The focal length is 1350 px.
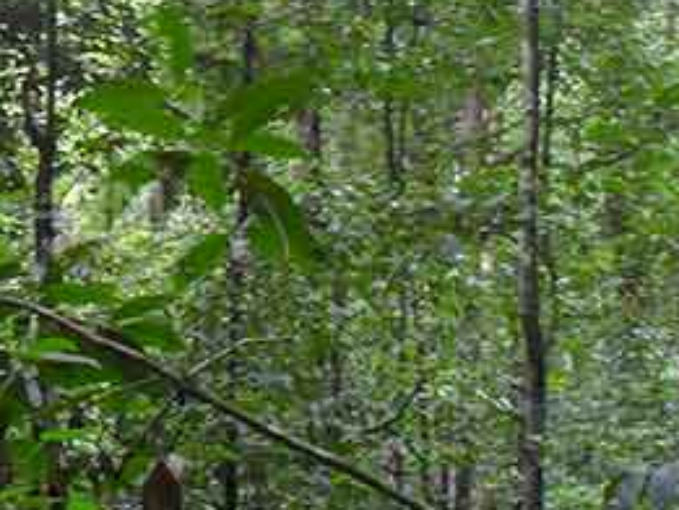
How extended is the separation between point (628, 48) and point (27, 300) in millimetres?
5227

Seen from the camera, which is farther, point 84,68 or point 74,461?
point 84,68

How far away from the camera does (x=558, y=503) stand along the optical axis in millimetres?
6416

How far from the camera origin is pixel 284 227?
3.93 feet

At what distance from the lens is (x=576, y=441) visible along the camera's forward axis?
22.6ft

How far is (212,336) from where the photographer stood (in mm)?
3279

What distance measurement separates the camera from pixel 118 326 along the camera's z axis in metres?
1.22

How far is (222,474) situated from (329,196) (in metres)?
0.94

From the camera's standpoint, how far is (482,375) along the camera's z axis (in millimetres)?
5401

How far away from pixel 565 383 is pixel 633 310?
538 mm

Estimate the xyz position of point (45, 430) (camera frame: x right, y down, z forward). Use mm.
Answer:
(-290, 175, 1314)

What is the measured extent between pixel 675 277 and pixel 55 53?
17.3 feet

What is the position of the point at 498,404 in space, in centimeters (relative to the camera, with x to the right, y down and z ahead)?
(50, 48, 450)

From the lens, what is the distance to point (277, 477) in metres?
3.46

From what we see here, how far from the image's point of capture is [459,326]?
5859 mm

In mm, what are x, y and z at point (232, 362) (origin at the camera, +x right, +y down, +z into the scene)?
(-256, 259, 3248)

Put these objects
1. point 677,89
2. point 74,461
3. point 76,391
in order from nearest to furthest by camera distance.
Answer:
point 76,391 → point 74,461 → point 677,89

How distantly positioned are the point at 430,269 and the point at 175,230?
5.46 feet

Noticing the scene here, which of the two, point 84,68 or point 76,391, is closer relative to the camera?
point 76,391

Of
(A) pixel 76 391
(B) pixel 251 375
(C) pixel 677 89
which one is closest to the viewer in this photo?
(A) pixel 76 391

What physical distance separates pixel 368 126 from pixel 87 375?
19.8 ft

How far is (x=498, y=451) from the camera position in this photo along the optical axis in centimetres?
532

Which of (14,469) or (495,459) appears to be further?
(495,459)
